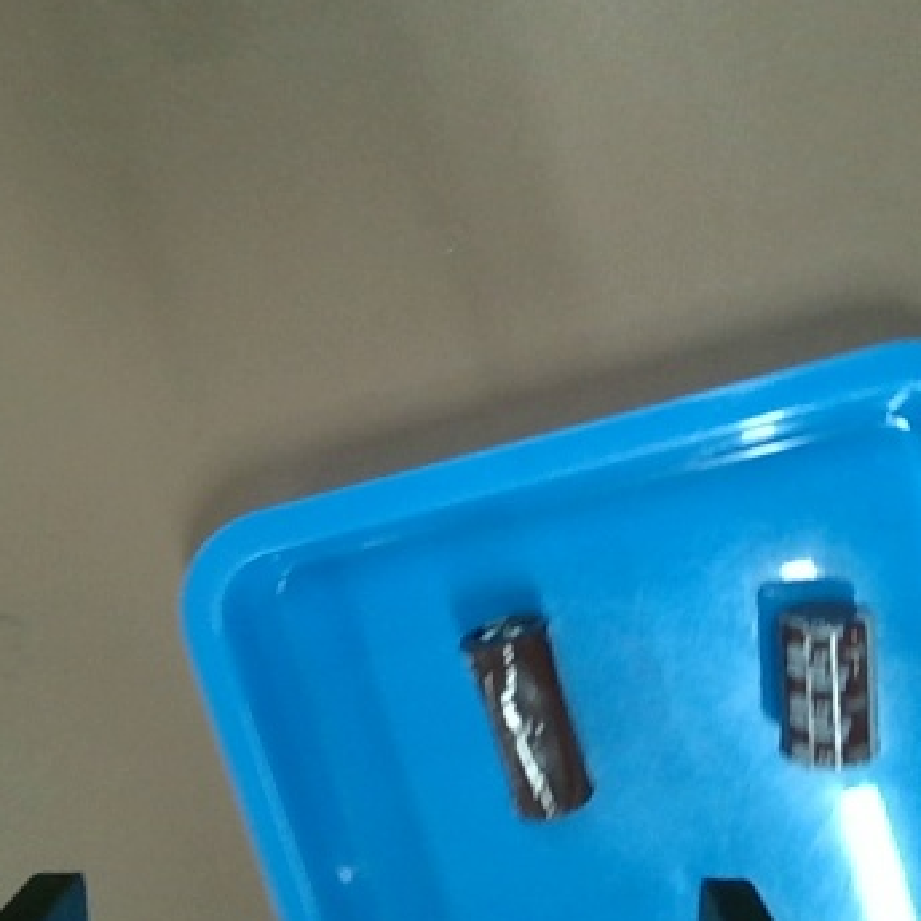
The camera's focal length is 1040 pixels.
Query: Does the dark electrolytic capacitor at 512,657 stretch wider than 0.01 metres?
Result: yes
